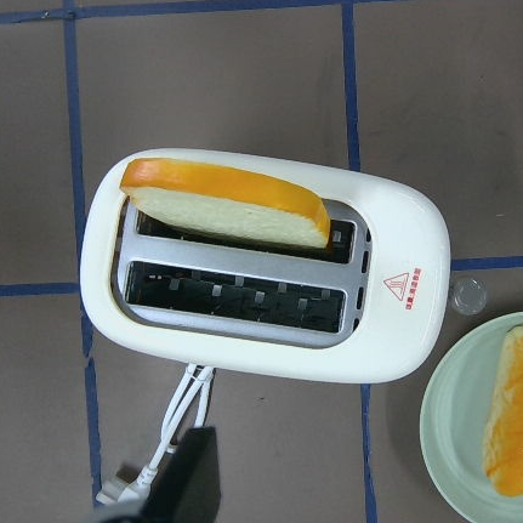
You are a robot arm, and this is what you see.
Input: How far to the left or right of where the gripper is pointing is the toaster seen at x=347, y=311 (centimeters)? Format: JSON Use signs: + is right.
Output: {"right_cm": -1.0}
